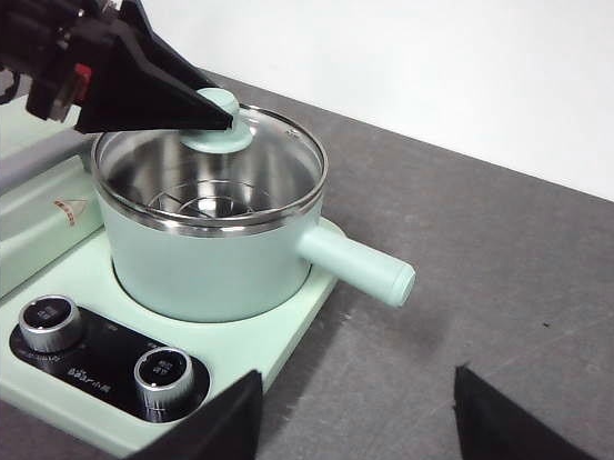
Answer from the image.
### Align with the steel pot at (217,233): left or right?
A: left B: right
A

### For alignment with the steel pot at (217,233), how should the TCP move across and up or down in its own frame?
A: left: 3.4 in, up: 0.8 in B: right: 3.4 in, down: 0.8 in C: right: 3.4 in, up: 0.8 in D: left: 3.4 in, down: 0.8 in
D

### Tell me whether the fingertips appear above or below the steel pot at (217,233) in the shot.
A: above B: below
B

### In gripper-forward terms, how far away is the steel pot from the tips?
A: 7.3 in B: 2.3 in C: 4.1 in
A

